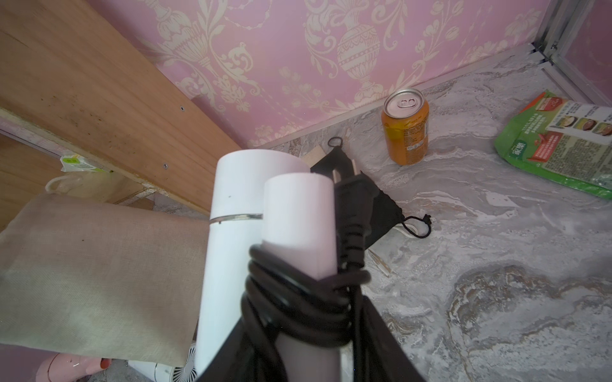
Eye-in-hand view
Query: Camera-to-orange can located at (404, 117) range?
[1] 11.7 in
[2] 6.6 in
Result: [1] 11.7 in
Query: how long the orange can located at (404, 117) in real life
[1] 4.5 in
[2] 2.8 in
[3] 1.1 in
[4] 1.7 in
Result: [1] 4.5 in
Query: How much distance separates the camera from the green packet located at (555, 141)?
[1] 11.6 in
[2] 19.2 in
Result: [1] 11.6 in
